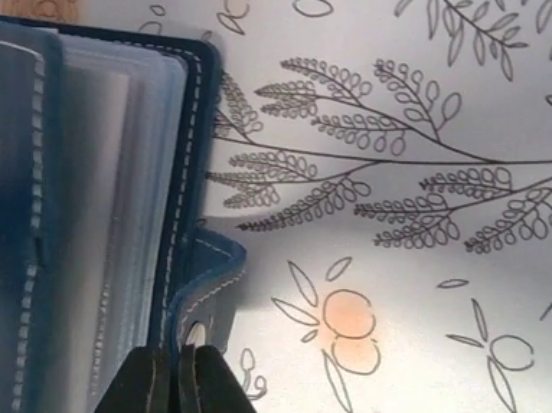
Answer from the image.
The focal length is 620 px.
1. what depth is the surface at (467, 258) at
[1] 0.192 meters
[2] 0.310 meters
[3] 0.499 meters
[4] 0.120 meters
4
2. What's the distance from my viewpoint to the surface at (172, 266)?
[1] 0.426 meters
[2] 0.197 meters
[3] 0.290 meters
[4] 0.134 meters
4
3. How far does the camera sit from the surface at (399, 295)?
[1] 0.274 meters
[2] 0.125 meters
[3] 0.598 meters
2
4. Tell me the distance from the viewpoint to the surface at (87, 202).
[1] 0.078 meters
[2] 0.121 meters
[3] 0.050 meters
2
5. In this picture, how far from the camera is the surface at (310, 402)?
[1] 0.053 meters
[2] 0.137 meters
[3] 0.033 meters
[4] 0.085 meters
2
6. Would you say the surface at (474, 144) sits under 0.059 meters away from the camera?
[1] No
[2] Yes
1
